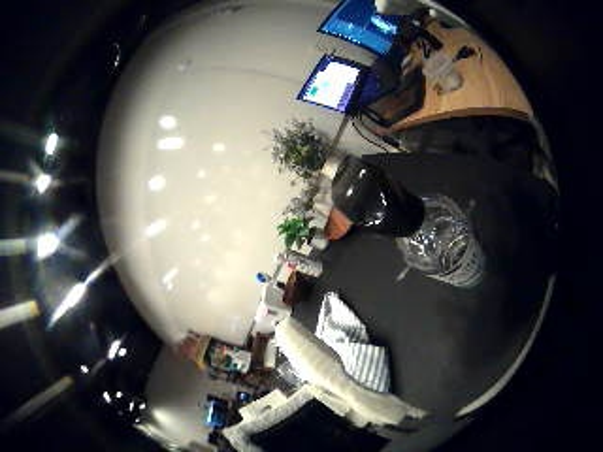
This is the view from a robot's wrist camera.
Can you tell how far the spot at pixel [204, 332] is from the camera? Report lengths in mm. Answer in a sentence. From the lens, the spot at pixel [204, 332] is about 1522 mm away.
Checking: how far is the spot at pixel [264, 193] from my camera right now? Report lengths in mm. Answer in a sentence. The picture puts the spot at pixel [264, 193] at a depth of 780 mm.
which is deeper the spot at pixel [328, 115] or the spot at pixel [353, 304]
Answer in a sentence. Of the spot at pixel [328, 115] and the spot at pixel [353, 304], the one farther from the camera is the spot at pixel [328, 115].
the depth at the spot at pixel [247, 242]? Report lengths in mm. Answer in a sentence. The spot at pixel [247, 242] sits 907 mm from the camera.
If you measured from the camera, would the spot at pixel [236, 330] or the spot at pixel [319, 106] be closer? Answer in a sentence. Of the spot at pixel [236, 330] and the spot at pixel [319, 106], the camera is closer to the spot at pixel [319, 106].
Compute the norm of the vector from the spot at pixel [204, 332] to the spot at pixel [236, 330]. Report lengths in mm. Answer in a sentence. The straight-line distance between the spot at pixel [204, 332] and the spot at pixel [236, 330] is 720 mm.
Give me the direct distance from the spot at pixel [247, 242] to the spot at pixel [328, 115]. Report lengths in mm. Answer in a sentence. A string stretched from the spot at pixel [247, 242] to the spot at pixel [328, 115] would measure 884 mm.
